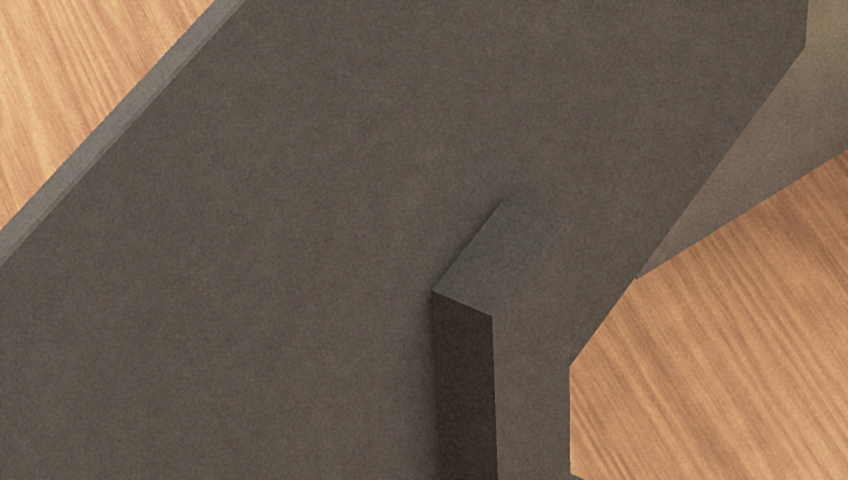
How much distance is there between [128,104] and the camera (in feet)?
2.775

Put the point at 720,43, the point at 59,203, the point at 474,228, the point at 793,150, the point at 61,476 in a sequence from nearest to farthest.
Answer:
1. the point at 59,203
2. the point at 61,476
3. the point at 474,228
4. the point at 720,43
5. the point at 793,150

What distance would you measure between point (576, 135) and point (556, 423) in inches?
4.46

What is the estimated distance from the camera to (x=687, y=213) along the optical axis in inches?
56.89

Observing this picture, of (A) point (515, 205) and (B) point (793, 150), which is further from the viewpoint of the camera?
(B) point (793, 150)

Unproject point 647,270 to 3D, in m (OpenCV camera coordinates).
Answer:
(0.108, 0.015, 1.453)

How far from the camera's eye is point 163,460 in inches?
36.98

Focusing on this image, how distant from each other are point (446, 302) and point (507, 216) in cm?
4.4

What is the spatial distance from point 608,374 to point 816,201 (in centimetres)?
15.1

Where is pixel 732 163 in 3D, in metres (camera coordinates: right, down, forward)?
(0.148, -0.037, 1.444)

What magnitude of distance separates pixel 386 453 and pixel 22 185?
0.462m

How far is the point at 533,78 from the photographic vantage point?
3.583ft

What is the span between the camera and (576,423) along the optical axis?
4.570 feet

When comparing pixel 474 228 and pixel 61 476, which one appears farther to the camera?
pixel 474 228

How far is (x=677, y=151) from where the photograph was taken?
126.4cm

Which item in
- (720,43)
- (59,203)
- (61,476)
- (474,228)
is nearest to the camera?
(59,203)

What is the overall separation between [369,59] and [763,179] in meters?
0.540

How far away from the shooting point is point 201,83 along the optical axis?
869mm

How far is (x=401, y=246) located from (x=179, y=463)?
13.4cm

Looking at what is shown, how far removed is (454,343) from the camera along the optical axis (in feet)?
3.583

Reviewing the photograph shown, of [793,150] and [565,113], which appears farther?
[793,150]

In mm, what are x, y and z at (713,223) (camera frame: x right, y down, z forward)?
(141, -8, 1466)

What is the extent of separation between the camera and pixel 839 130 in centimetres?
148.9
